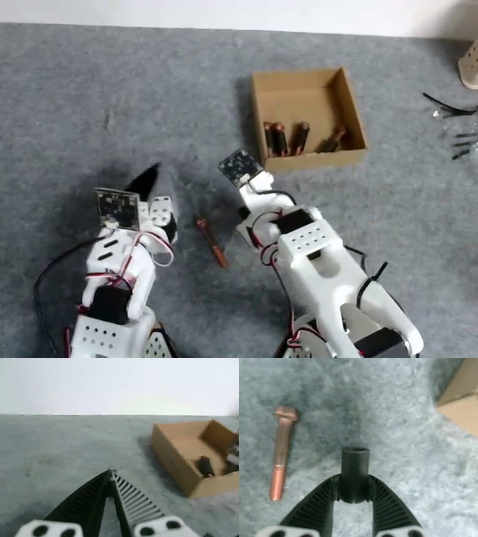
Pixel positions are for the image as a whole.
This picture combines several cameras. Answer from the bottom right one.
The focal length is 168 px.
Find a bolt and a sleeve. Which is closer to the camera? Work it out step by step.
Bolt: pixel (281, 450), depth ~ 12.8 cm
Sleeve: pixel (355, 470), depth ~ 9.7 cm
Compare the depths: 9.7 < 12.8
Answer: sleeve
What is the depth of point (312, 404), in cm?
13.6
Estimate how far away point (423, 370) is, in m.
0.142
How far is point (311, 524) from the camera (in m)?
0.078
